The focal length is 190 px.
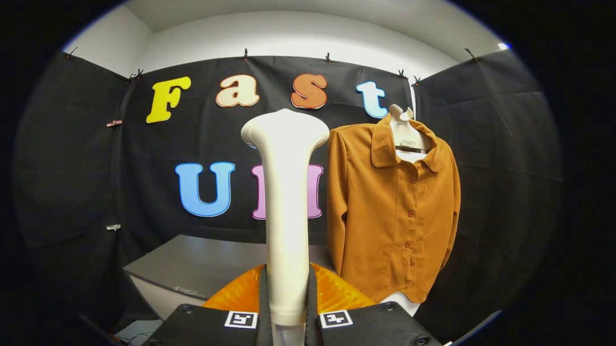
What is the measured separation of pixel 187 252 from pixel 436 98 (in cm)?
157.5

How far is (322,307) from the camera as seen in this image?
2.93 inches

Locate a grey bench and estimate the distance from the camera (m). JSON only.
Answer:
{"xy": [192, 262], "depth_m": 0.375}

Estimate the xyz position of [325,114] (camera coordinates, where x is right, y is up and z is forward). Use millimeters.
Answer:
(99, 373, 1003)

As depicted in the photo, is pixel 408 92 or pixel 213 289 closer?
pixel 213 289

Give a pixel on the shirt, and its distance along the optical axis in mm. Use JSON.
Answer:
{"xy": [393, 210], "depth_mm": 429}

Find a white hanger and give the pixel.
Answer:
(406, 132)

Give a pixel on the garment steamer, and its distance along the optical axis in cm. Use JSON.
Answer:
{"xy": [285, 210], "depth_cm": 12.6}

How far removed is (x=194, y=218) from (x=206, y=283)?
636mm

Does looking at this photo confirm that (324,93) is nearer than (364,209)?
No

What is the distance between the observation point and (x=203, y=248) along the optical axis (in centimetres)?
46.4

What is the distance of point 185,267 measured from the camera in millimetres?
343

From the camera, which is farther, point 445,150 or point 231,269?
point 445,150

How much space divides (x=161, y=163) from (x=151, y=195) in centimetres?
21.1

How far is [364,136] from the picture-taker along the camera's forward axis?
1.462 feet

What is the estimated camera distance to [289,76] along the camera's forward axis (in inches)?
37.76

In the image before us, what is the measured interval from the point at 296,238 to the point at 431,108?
4.554 feet

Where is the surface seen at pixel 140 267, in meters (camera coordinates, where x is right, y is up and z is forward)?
(-0.425, -0.278, 0.281)

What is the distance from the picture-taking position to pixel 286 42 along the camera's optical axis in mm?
985

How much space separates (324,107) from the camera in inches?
39.56

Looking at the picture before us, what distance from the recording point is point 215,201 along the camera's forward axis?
0.854 m
